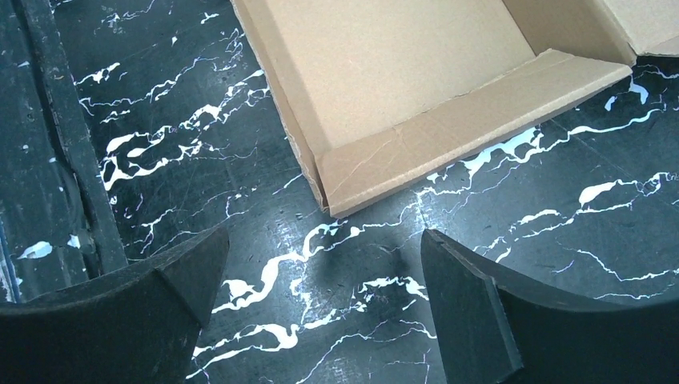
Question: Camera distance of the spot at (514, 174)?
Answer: 244mm

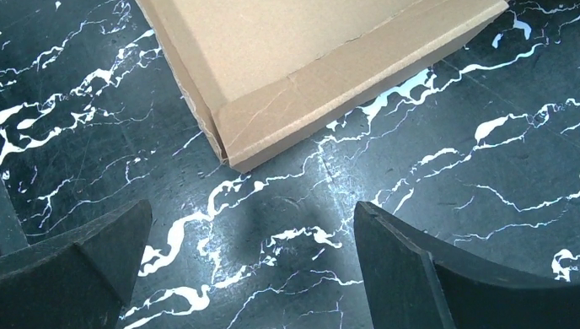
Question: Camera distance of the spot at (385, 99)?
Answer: 268mm

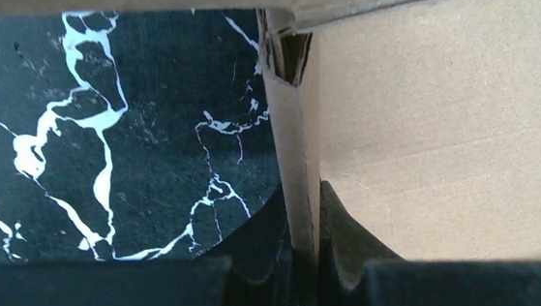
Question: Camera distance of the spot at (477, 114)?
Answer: 148mm

